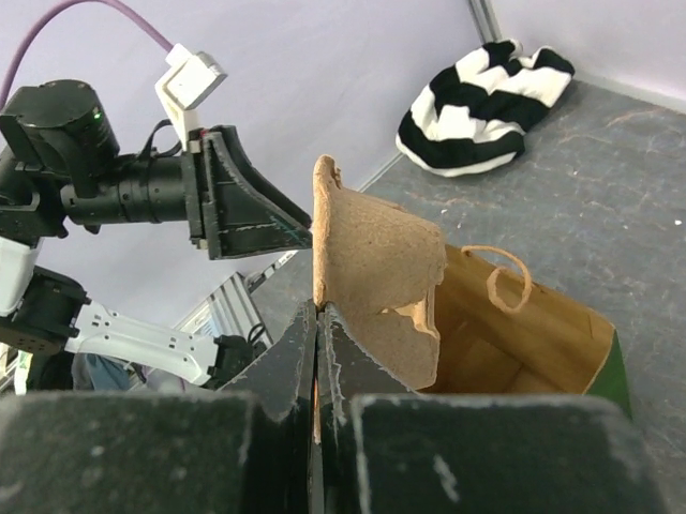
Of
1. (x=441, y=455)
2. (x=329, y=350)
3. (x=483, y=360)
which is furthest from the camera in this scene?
(x=483, y=360)

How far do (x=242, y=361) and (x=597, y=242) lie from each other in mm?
529

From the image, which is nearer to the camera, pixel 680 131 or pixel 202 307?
pixel 680 131

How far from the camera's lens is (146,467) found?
0.030 metres

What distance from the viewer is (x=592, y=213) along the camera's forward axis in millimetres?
662

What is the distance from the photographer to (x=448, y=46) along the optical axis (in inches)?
37.09

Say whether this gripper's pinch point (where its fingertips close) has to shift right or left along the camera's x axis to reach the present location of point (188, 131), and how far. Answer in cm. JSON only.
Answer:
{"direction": "left", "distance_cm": 11.5}

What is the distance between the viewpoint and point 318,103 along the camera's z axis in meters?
0.881

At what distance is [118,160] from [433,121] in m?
0.591

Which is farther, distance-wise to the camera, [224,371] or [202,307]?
[202,307]

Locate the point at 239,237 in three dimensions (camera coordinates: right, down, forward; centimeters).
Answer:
(-8.6, -1.6, 37.9)

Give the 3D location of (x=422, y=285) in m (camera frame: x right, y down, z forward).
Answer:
(0.028, 0.010, 0.166)

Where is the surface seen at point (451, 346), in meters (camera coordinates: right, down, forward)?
(0.138, 0.114, 0.598)

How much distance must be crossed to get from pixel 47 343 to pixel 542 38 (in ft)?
3.047

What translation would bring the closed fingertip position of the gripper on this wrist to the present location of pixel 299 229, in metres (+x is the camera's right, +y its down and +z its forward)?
(-0.029, -0.040, 0.240)

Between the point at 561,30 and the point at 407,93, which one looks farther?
the point at 407,93

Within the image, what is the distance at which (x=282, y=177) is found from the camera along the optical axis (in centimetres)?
93.3

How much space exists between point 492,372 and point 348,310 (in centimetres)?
48.3

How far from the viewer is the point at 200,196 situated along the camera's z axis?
368 mm

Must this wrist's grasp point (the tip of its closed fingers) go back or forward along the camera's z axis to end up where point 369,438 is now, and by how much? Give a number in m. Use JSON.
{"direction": "back", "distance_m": 0.116}

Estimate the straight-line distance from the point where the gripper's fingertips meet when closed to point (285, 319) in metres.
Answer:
0.725

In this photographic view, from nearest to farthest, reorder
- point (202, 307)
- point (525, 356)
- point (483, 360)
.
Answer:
point (525, 356) < point (483, 360) < point (202, 307)

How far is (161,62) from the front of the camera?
2.371 ft

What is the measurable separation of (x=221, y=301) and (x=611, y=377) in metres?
0.787

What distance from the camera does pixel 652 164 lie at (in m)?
0.657

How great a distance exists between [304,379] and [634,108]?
0.817 metres

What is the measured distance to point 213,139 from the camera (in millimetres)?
345
